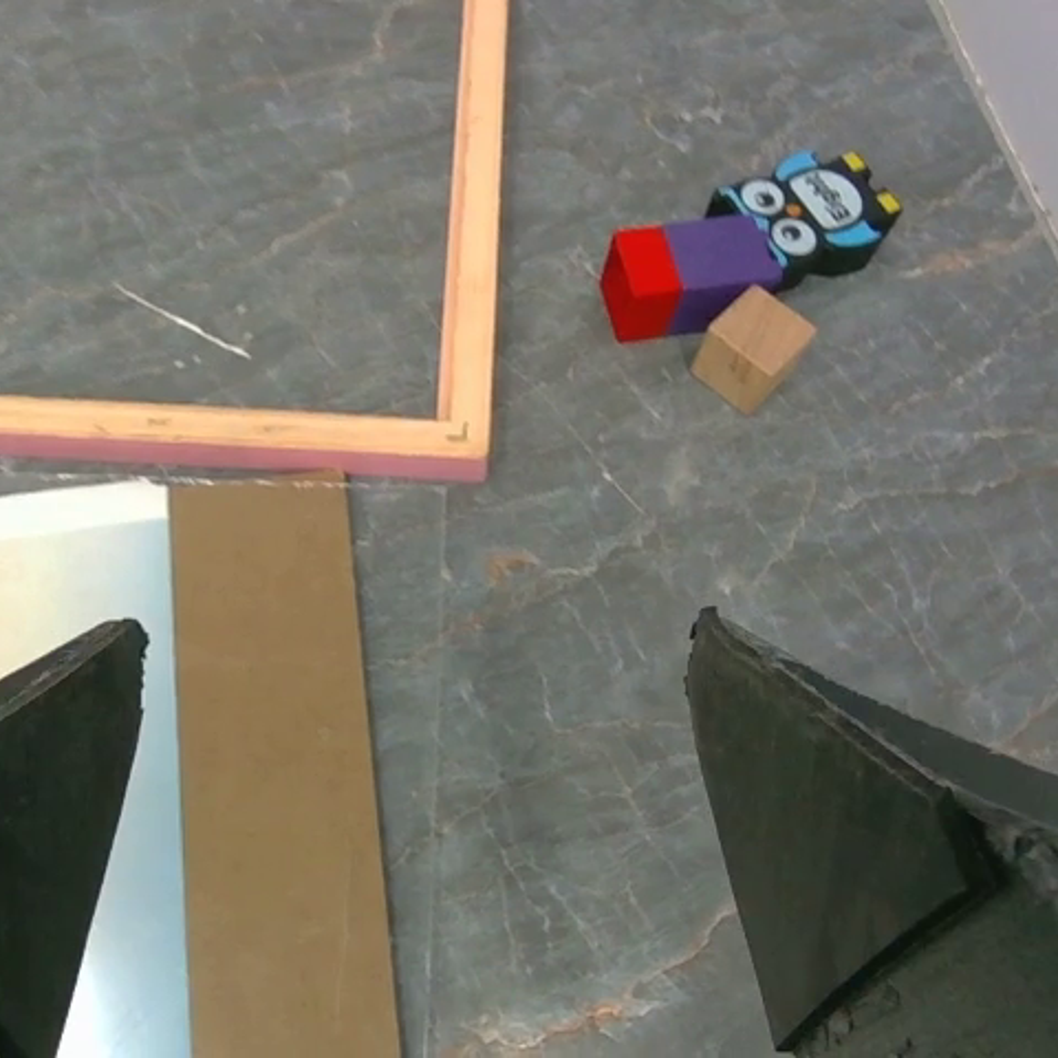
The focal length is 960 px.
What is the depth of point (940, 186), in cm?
42.0
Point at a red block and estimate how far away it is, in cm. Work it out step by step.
Pixel: (638, 270)
Endpoints: (627, 229), (654, 338)
Span in the image = √((654 − 627)² + (338 − 229)²) = 112 px
True span ≈ 4.4 cm
Depth = focal length × true span / span in the image = 960 × 4.4 / 112 = 37.7 cm
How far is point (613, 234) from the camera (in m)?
0.369
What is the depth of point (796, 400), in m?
0.375
